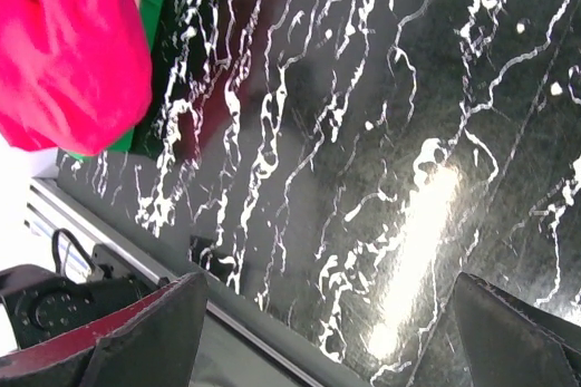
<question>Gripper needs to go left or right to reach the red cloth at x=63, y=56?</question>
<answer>left</answer>
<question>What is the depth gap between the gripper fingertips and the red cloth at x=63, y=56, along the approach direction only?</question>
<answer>around 0.289 metres</answer>
